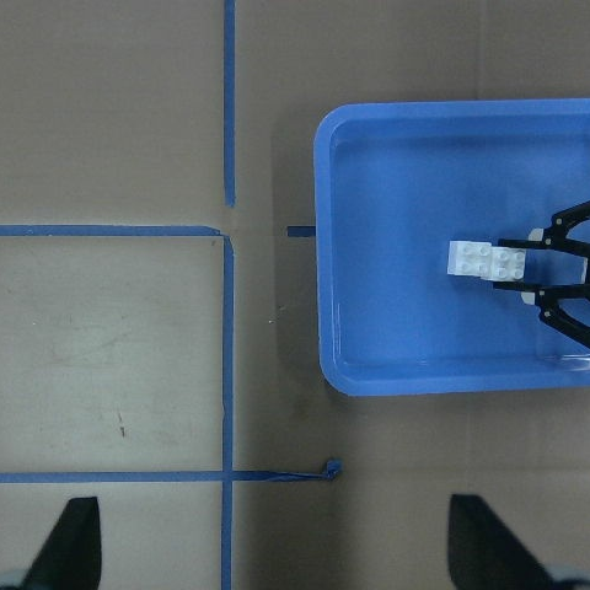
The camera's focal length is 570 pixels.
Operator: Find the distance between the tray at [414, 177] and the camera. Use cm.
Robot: ~54.3cm
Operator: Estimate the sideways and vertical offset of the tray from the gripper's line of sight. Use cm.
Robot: right 16.1cm / up 13.0cm
